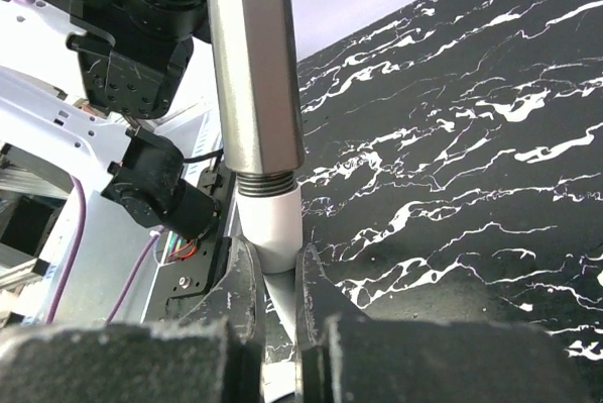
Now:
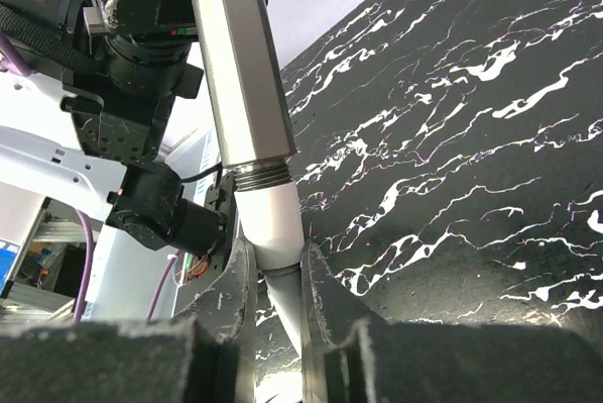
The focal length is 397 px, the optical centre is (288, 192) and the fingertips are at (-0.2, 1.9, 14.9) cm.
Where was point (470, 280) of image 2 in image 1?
[476, 312]
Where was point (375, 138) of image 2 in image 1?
[391, 155]
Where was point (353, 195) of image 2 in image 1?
[362, 207]
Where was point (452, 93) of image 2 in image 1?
[476, 126]
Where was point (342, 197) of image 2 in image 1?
[349, 207]
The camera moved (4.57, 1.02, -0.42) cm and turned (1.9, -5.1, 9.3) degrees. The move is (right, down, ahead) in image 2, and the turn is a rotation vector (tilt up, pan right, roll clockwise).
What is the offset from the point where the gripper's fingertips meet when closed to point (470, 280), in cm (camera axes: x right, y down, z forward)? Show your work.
In image 1: (476, 312)
Lens distortion: small
With the camera's turn undone = (476, 312) rotated by (-1.9, 5.1, -9.3) degrees = (543, 296)
Disparity in x = 543 - 470 = 73 px
Pixels from centre = 543 - 288 = 255 px
Depth = (focal length * move right - pixels from centre * move ahead) / disparity = (397 * 4.57 - 255 * (-0.42)) / 73 = (1814.29 - (-107.1)) / 73 = 1921.39 / 73 = 26.3 cm
Right of the camera ~ 12.2 cm
Down from the camera ~ 5.9 cm
From the fingertips = (right, down, depth) - fingertips = (12.2, 5.9, 26.3) - (-0.2, 1.9, 14.9) = (12.4, 4.0, 11.4) cm
If I closed now, would that point be between the fingertips? no
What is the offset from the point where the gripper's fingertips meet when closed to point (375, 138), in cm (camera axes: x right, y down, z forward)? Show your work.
In image 1: (391, 155)
Lens distortion: small
With the camera's turn undone = (391, 155) rotated by (-1.9, 5.1, -9.3) degrees = (423, 148)
Disparity in x = 423 - 375 = 48 px
Pixels from centre = 423 - 288 = 135 px
Depth = (focal length * move right - pixels from centre * move ahead) / disparity = (397 * 4.57 - 135 * (-0.42)) / 48 = (1814.29 - (-56.7)) / 48 = 1870.99 / 48 = 39.0 cm
Right of the camera = (x - centre x) * depth / focal length = (375 - 288) * 39.0 / 397 = 8.5 cm
Down from the camera = (y - centre y) * depth / focal length = (138 - 192) * 39.0 / 397 = -5.3 cm
From the fingertips = (right, down, depth) - fingertips = (8.5, -5.3, 39.0) - (-0.2, 1.9, 14.9) = (8.7, -7.2, 24.1) cm
If I closed now, would that point be between the fingertips? no
